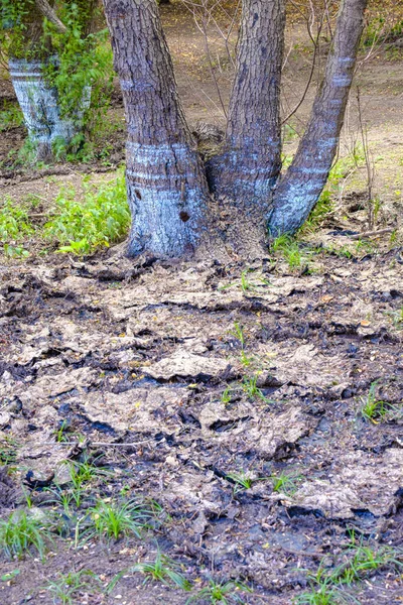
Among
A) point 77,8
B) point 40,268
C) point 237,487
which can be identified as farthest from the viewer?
point 77,8

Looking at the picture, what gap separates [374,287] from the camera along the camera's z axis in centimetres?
422

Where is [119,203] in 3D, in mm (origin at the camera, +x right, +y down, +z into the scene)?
(-673, -813, 5527)

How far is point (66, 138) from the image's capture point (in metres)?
8.23

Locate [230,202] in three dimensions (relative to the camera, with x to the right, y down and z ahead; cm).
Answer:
(21, -73, 491)

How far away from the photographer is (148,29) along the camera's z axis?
4.33m

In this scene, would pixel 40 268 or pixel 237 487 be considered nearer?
pixel 237 487

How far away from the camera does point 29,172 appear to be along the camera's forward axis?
25.1ft

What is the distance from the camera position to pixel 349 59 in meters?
4.59

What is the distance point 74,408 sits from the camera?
10.3ft

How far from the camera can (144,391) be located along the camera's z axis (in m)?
3.26

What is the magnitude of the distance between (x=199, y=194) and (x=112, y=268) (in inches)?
32.1

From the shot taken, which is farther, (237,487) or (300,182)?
(300,182)

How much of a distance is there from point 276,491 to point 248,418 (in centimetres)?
49

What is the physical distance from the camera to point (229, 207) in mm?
4898

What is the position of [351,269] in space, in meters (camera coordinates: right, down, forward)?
(1.01, -0.22, 4.55)

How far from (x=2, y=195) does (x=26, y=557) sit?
5.12m

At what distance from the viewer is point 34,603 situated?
6.98 ft

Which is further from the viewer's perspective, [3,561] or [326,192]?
[326,192]

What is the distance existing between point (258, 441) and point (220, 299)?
1.45 m

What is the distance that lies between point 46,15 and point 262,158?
162 inches

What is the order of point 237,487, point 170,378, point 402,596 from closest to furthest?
point 402,596 < point 237,487 < point 170,378

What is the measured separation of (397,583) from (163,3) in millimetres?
19977
